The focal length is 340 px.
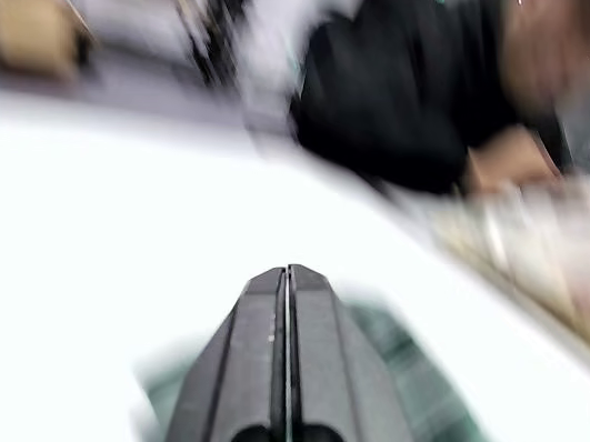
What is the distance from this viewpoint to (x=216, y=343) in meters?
0.065

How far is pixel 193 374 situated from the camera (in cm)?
6.0

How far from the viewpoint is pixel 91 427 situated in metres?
0.119

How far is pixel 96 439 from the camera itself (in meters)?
0.116

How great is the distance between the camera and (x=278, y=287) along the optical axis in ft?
0.270

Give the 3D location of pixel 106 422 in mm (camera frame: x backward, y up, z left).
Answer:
(-121, -74, 69)

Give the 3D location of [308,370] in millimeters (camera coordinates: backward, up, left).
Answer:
(-59, -26, -2)

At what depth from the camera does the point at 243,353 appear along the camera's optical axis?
0.063 meters

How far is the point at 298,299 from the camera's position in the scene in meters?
0.073

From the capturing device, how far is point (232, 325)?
0.224ft

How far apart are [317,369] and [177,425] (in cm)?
2.5

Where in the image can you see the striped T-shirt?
(418, 382)
